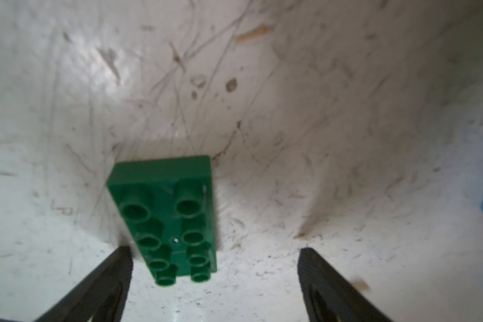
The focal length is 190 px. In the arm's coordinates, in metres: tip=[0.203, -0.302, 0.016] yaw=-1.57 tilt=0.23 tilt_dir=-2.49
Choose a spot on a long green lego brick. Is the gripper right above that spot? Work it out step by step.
Long green lego brick: at (161, 191)
Where the gripper would land: (215, 257)
Offset right in the image ≈ -0.018 m
Offset up in the image ≈ 0.050 m
Image right, in the arm's axes = (cos(yaw), sin(yaw)) = (cos(-1.57), sin(-1.57)) = (0.001, -1.000)
Image up, in the arm's axes = (-sin(yaw), cos(yaw)) = (1.000, 0.001)
Move = offset right × image right + offset up × image up = -0.018 × (0.001, -1.000) + 0.050 × (1.000, 0.001) = (0.050, 0.018) m
Target = tip + move = (0.203, -0.302) + (0.050, 0.018) = (0.253, -0.284) m
Distance to move = √(0.050² + 0.018²) = 0.053 m
Lined up (within 0.02 m)? 0.053 ≥ 0.02, so no
